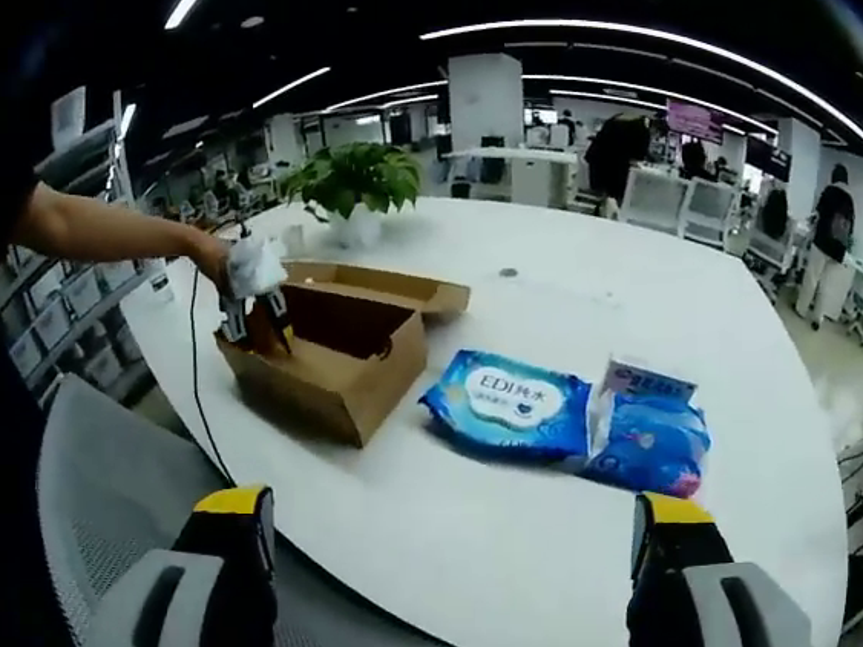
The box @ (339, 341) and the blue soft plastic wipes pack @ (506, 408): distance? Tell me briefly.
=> Around 29.2 cm.
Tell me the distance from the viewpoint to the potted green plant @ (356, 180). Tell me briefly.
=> Depth: 70.3 cm.
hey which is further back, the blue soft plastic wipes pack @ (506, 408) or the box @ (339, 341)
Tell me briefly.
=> The box, it's more distant.
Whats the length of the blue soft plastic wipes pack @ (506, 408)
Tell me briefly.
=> around 17.3 cm
